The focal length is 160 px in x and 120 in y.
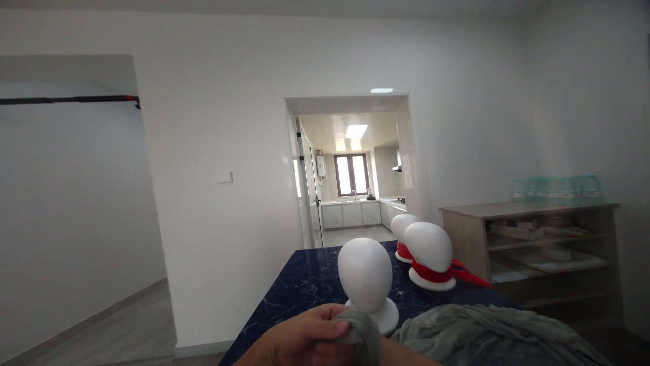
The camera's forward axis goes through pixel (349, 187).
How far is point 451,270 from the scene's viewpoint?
630mm

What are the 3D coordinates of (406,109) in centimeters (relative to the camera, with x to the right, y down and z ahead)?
(41.5, -75.1, 115.4)

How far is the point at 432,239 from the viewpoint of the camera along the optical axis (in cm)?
57.3

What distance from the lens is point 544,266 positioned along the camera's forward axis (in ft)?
3.30

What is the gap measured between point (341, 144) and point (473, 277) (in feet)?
13.88

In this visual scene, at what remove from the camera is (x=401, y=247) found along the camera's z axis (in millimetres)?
845

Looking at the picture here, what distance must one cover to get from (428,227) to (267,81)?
144.9 centimetres

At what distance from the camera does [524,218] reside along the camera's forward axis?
1030 millimetres

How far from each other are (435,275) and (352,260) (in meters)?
0.39

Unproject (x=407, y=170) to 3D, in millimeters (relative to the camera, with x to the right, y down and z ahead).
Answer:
(476, -190, 1297)

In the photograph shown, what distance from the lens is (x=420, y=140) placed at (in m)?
1.12

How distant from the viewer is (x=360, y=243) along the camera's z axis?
1.662 feet

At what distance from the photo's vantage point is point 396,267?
74.3 cm

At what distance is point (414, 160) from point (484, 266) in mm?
931

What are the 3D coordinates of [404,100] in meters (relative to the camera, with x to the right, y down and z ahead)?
(0.399, -0.833, 1.145)

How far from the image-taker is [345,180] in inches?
185.43

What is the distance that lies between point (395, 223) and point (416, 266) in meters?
0.25

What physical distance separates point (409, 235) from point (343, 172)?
13.779 ft
